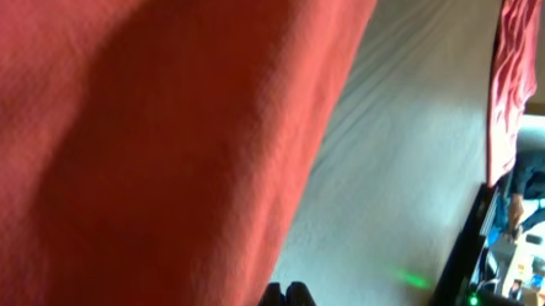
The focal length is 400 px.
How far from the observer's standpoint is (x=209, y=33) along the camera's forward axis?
118 mm

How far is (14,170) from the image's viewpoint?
93mm

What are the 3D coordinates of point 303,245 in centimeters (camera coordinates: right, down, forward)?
(1.5, 4.5, 19.2)

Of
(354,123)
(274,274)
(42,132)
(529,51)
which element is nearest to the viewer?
(42,132)

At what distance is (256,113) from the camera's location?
4.58 inches

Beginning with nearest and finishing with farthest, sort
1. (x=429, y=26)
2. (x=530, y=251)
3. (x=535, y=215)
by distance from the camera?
1. (x=429, y=26)
2. (x=535, y=215)
3. (x=530, y=251)

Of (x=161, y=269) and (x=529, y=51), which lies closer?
(x=161, y=269)

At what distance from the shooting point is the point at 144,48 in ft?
0.361

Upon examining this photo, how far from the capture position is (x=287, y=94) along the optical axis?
0.124 meters

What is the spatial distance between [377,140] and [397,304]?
173mm

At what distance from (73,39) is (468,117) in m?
0.416

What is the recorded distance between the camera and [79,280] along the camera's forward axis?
101mm

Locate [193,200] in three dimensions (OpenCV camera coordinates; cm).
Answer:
(-2.1, 1.3, 10.8)

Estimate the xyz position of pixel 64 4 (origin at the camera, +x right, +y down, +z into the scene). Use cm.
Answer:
(-4.8, -3.4, 9.4)

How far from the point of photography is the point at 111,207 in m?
0.105

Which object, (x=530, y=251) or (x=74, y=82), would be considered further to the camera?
(x=530, y=251)

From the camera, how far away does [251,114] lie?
11.6 centimetres

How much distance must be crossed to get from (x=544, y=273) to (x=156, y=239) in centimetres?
329.9

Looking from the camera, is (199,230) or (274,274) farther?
(274,274)

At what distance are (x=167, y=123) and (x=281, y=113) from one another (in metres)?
0.033

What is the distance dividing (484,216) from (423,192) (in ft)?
0.845

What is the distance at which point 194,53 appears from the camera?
11.6 centimetres

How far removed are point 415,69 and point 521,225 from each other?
263.7 cm
